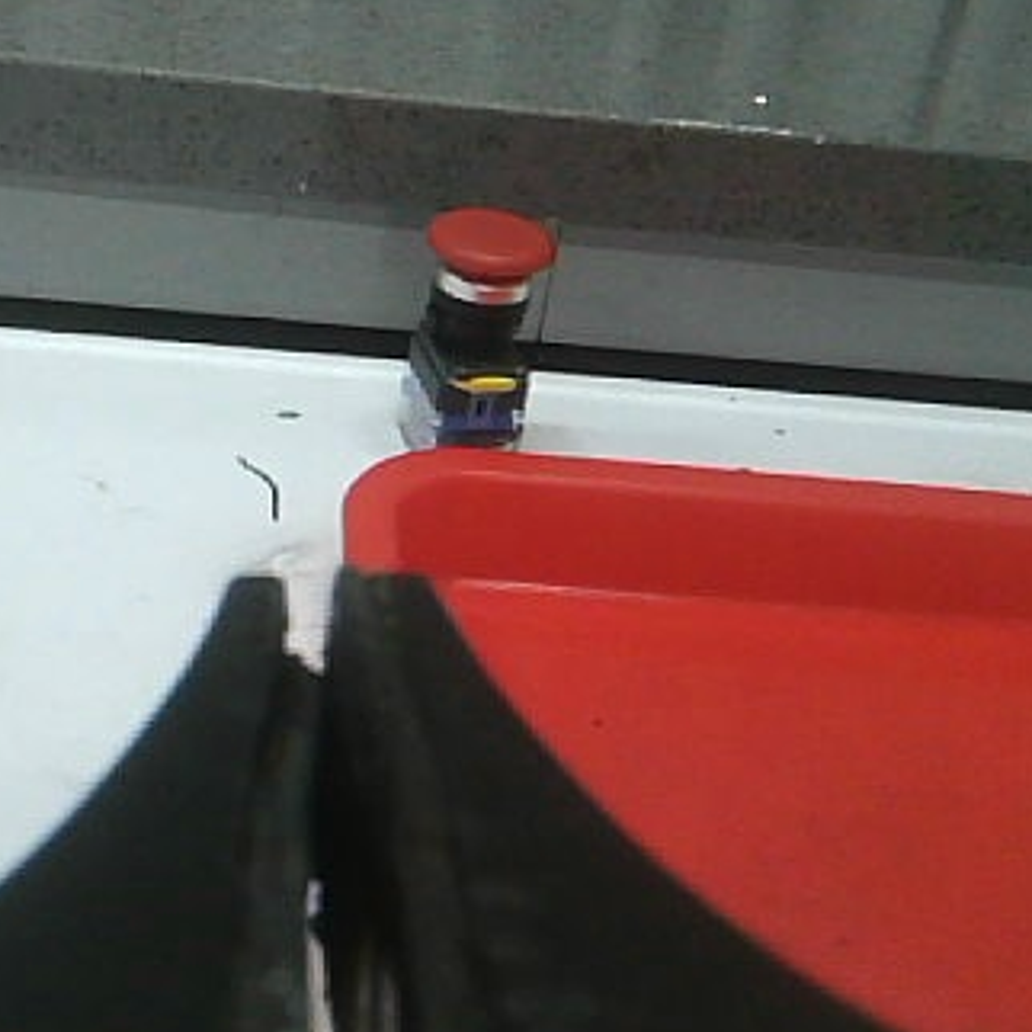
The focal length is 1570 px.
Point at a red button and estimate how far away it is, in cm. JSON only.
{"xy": [485, 241], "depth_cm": 46.1}
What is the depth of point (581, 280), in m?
0.545
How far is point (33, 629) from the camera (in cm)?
39.7
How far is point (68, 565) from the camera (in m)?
0.423
